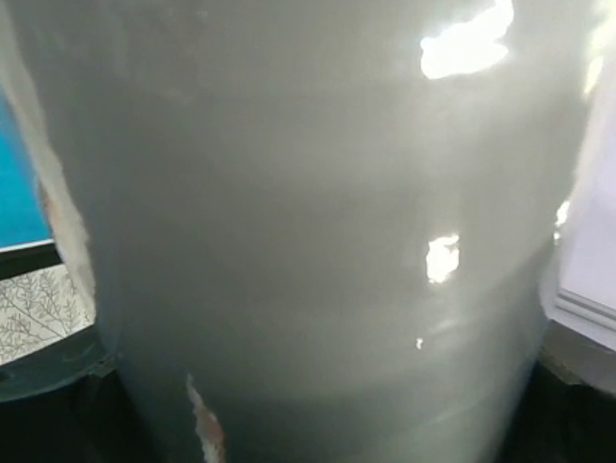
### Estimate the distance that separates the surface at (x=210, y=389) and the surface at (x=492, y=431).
About 4.3 centimeters.

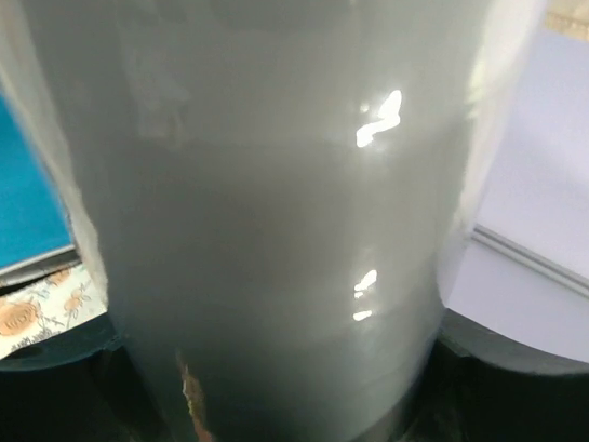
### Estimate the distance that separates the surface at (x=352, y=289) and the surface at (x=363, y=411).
About 3.0 centimeters.

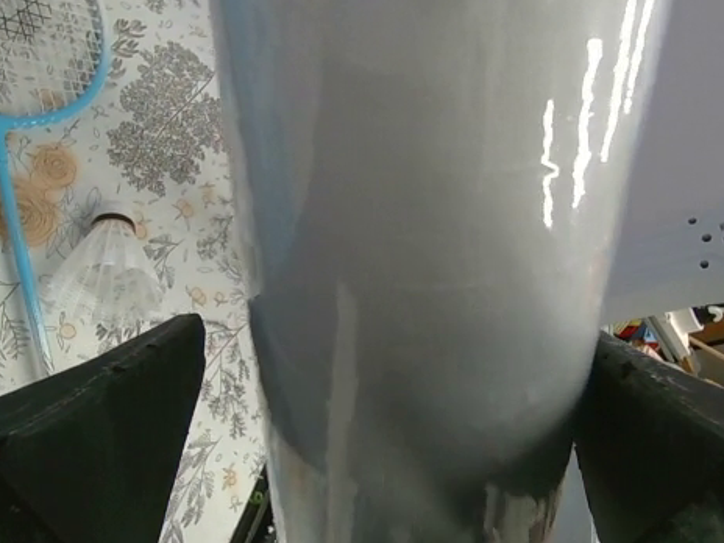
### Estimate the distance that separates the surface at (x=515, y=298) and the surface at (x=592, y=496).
About 6.0 centimeters.

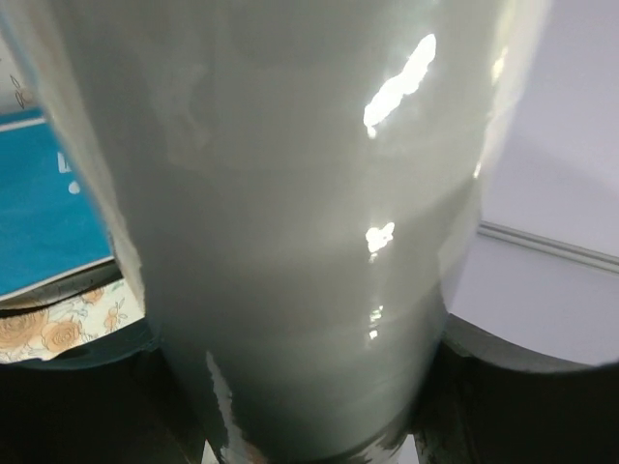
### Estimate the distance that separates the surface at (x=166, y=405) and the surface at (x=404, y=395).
About 5.4 centimeters.

